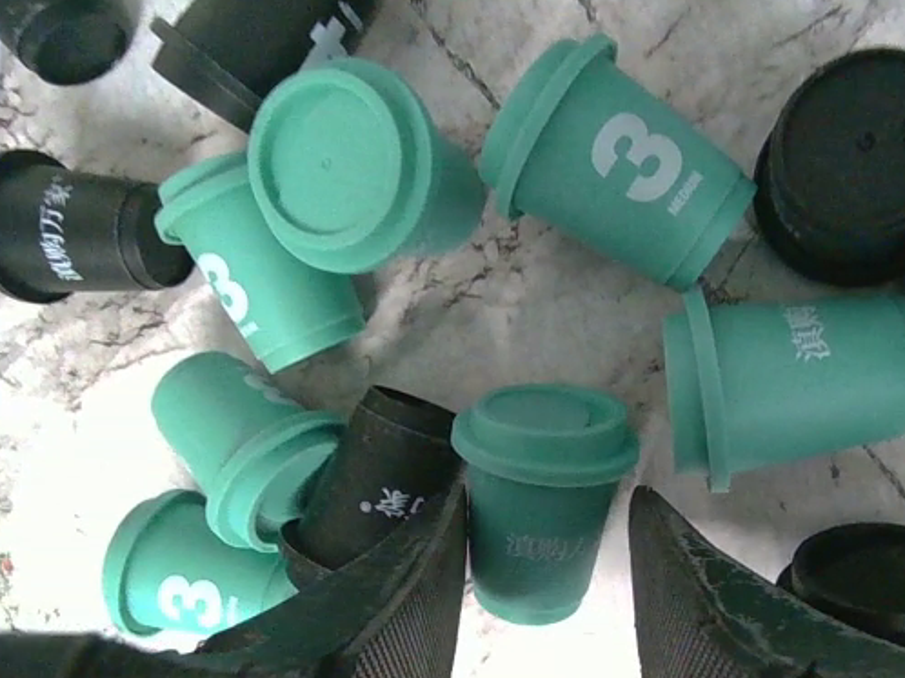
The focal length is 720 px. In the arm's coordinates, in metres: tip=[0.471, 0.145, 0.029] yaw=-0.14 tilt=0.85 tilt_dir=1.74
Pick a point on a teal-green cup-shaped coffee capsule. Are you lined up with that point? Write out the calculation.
Teal-green cup-shaped coffee capsule: pixel (547, 448)
Where the gripper would land if lowered straight down: (531, 510)
Offset right in the image ~ 0.012 m
Offset up in the image ~ 0.016 m
Image right, in the arm's axes = (cos(yaw), sin(yaw)) = (cos(-0.14), sin(-0.14)) = (0.990, -0.140)
Image up, in the arm's axes = (-sin(yaw), cos(yaw)) = (0.140, 0.990)
Move = offset right * image right + offset up * image up = 0.012 * (0.990, -0.140) + 0.016 * (0.140, 0.990) = (0.014, 0.014) m
New position = tip + move = (0.471, 0.145) + (0.014, 0.014) = (0.485, 0.159) m
Length of the move = sqrt(0.014**2 + 0.014**2) = 0.01980 m
Lined up (within 0.02 m)? 0.01980 < 0.02, so yes
